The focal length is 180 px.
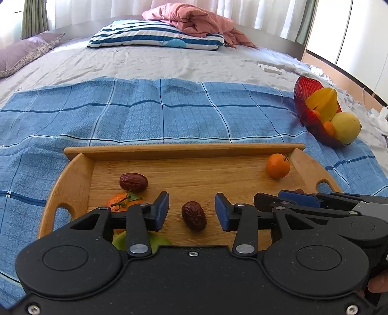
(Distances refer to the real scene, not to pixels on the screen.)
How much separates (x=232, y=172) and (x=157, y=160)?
9.5cm

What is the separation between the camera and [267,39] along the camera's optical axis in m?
1.25

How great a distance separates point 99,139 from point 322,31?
1.64 m

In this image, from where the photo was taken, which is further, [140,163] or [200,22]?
[200,22]

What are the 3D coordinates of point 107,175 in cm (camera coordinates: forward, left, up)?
(19.5, 10.0, -2.7)

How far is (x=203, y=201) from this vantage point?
0.19 meters

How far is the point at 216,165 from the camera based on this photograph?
9.13 inches

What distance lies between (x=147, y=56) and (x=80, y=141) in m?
0.50

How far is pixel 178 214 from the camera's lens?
17.8 centimetres

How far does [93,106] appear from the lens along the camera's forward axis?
0.29 meters

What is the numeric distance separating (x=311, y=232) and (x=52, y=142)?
0.936 ft

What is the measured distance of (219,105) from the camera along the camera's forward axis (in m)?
0.36

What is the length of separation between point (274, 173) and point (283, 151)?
0.210ft

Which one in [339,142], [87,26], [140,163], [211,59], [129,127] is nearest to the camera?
[140,163]

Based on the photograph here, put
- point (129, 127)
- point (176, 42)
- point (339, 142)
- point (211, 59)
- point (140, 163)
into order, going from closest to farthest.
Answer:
point (140, 163) → point (129, 127) → point (339, 142) → point (211, 59) → point (176, 42)

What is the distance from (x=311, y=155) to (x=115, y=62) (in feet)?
2.01

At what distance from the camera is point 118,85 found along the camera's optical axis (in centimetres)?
34.1

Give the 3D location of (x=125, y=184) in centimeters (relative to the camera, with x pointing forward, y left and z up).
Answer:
(17.5, 7.0, -3.3)

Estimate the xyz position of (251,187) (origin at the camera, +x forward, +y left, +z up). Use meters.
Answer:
(0.216, -0.072, -0.043)

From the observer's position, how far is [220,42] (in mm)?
761

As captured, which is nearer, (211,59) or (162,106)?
(162,106)

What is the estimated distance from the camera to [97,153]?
19.8 cm
